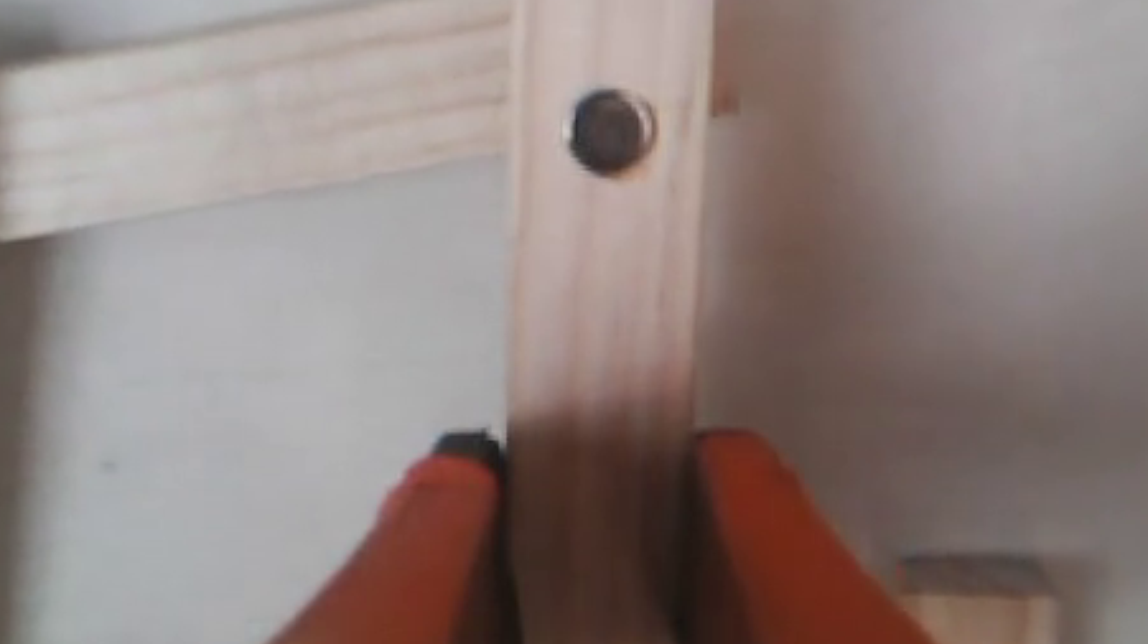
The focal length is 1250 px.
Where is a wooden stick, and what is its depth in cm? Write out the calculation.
Position in the image: (614, 3)
Endpoints: (510, 387), (691, 395)
Size in pixels = √((691 - 510)² + (395 - 387)²) = 181 px
Real size ≈ 1.5 cm
Distance = focal length × real size / size in pixels = 1250 × 1.5 / 181 = 10.4 cm
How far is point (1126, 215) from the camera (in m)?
0.135
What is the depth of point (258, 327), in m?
0.142
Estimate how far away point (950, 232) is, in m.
0.136
